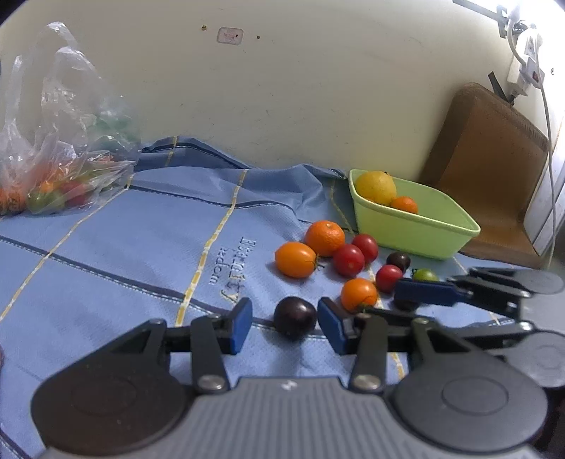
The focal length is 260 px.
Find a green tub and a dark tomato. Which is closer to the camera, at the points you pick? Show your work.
Green tub: pixel (417, 226), depth ~ 26.1 cm
Dark tomato: pixel (295, 318), depth ~ 16.2 cm
Compare the depths: 16.2 < 26.1
Answer: dark tomato
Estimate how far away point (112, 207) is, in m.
0.254
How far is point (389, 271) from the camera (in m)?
0.221
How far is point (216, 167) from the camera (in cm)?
36.3
